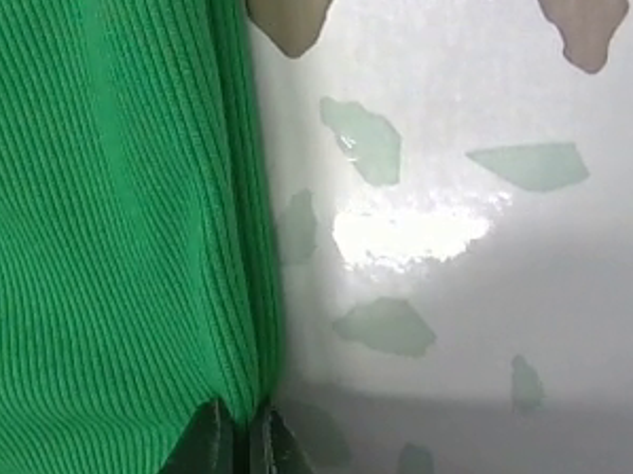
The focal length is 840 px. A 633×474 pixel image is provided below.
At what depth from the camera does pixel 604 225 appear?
0.355ft

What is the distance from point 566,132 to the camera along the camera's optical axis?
0.108 meters

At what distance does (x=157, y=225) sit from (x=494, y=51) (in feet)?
0.193

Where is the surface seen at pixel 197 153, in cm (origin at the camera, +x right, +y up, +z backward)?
(-1.8, 1.2, -12.6)

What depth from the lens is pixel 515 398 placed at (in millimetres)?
121

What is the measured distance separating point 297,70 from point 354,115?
0.011 m

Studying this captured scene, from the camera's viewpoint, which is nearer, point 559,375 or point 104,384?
point 559,375

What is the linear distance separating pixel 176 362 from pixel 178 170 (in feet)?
0.119

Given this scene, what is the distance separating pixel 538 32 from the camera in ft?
0.349

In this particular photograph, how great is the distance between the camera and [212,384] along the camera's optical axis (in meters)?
0.140

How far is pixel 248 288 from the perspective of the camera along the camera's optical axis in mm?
133

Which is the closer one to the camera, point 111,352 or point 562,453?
point 562,453

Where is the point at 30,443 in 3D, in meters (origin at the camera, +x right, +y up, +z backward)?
(-0.058, -0.042, -0.162)

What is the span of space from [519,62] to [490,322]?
1.41 inches

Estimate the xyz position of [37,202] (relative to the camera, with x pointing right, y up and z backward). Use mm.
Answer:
(-50, 6, -147)

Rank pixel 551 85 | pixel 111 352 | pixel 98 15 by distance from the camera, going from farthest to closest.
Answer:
pixel 111 352 > pixel 98 15 > pixel 551 85

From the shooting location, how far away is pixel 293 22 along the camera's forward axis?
0.123m

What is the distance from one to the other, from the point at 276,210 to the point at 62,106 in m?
0.041

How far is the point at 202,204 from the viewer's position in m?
0.128

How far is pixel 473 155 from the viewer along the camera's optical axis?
11.5 centimetres

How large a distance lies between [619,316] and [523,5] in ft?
0.135

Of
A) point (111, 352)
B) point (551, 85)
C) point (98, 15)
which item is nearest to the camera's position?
point (551, 85)
